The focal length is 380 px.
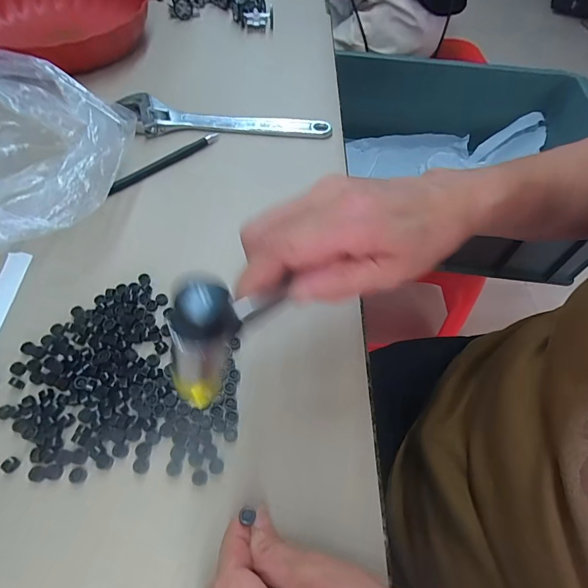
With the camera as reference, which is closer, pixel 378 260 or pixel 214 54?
pixel 378 260

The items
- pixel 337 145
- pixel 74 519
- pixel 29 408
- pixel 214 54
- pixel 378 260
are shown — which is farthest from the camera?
pixel 214 54

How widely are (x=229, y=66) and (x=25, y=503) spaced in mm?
658

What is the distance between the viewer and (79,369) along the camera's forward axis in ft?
0.87

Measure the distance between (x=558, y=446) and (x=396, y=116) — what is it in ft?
2.27

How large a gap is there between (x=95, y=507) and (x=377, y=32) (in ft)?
3.18

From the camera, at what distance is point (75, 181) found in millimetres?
305

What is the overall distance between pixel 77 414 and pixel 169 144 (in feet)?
0.98

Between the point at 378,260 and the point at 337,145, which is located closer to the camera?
the point at 378,260

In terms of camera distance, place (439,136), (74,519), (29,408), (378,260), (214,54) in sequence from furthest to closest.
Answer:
(439,136) → (214,54) → (29,408) → (74,519) → (378,260)

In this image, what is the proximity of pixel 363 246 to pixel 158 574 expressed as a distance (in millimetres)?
209

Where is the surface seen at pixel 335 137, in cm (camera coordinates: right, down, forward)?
(4.6, -17.7, 42.8)

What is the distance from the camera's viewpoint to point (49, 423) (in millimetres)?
245

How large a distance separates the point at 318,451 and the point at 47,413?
0.18m

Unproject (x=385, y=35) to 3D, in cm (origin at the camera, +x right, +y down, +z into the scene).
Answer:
(20.0, -56.6, 83.2)

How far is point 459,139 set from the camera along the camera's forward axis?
2.515 ft

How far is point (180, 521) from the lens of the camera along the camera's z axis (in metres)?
0.22

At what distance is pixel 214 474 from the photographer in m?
0.24

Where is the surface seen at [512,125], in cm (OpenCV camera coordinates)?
(41.7, -32.1, 72.5)

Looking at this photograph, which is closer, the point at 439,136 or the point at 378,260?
the point at 378,260

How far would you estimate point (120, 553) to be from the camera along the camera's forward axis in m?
0.21

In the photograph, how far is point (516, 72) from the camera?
0.66 meters

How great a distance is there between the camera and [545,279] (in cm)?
59.6
